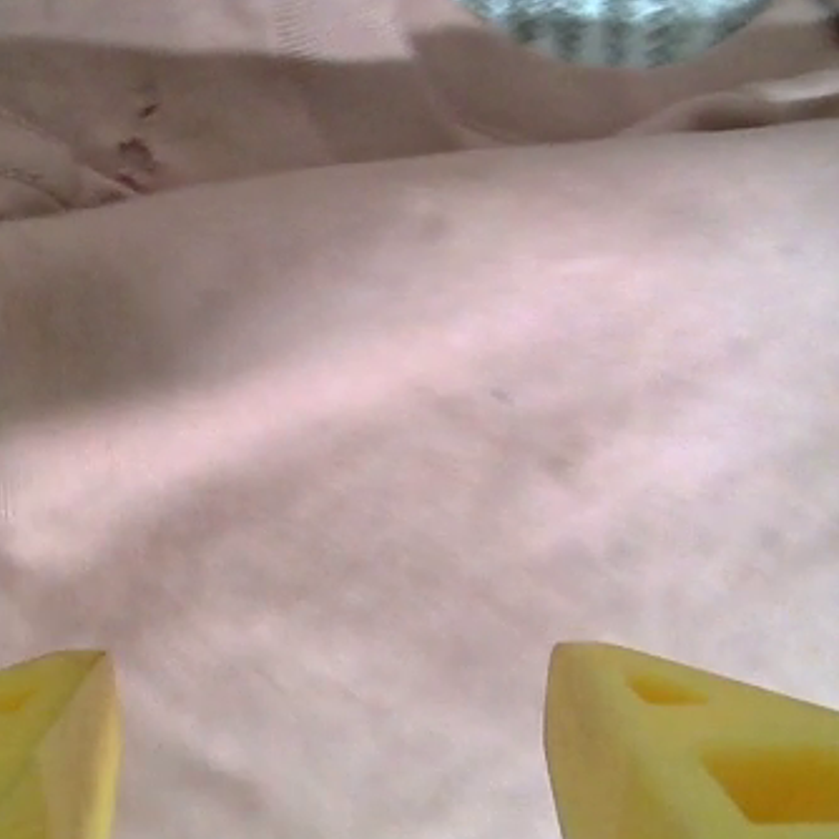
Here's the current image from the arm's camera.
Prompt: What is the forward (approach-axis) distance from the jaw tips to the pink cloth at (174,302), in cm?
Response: 4.3 cm

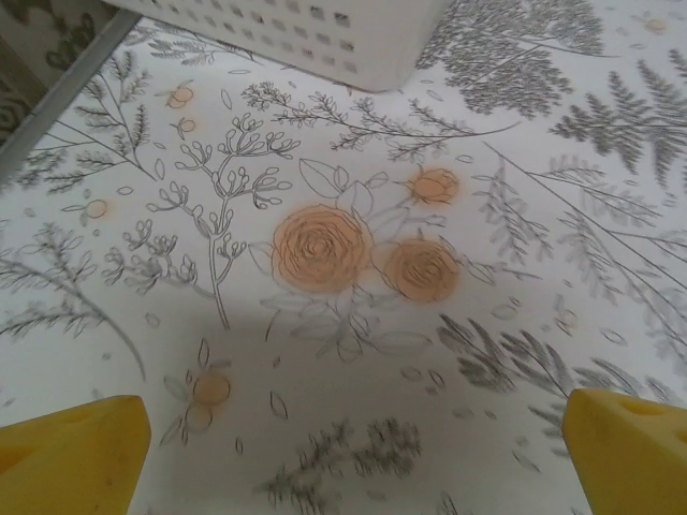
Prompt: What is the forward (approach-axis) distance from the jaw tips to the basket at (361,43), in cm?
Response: 11.9 cm

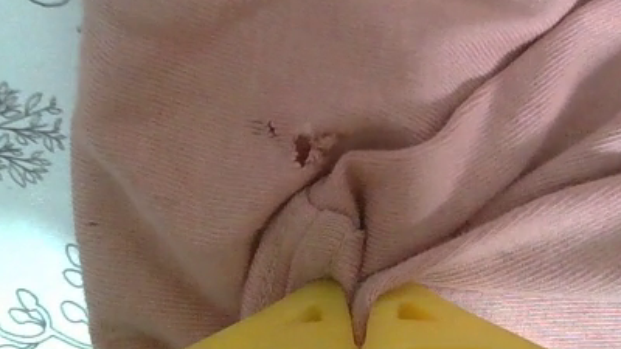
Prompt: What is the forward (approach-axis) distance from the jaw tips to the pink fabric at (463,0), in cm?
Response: 2.9 cm

